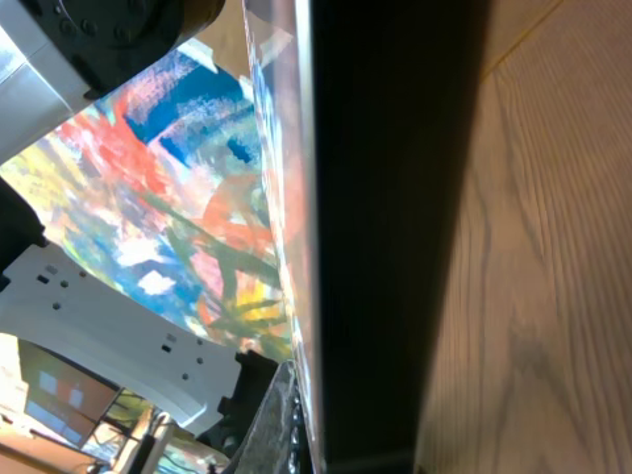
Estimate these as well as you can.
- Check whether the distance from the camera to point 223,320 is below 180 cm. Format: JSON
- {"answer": true}
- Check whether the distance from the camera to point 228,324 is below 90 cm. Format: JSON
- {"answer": false}
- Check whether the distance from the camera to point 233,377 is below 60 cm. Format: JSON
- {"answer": true}
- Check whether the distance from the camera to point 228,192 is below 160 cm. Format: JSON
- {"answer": true}
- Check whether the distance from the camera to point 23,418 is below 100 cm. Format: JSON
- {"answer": false}
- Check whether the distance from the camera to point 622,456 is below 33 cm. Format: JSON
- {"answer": true}
